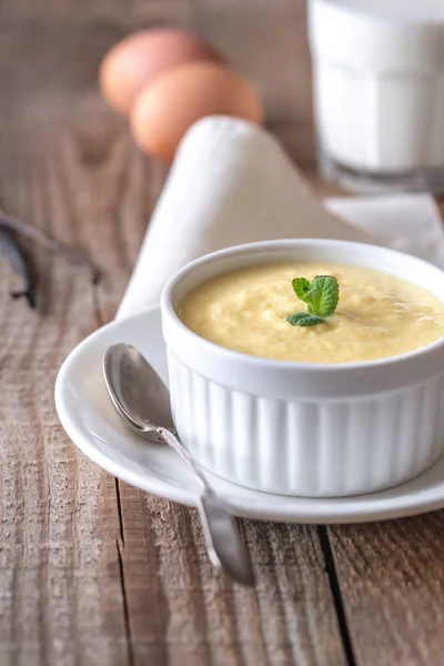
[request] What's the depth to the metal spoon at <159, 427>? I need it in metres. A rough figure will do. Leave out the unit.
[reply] 0.48
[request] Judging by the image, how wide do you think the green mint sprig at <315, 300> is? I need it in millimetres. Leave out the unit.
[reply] 14
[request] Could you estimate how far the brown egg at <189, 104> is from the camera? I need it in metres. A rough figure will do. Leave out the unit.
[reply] 0.73
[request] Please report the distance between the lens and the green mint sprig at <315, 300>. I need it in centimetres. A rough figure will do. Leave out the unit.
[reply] 46
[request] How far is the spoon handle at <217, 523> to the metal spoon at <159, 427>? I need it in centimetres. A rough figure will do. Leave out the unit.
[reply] 6
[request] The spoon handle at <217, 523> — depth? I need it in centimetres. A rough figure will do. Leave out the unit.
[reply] 43
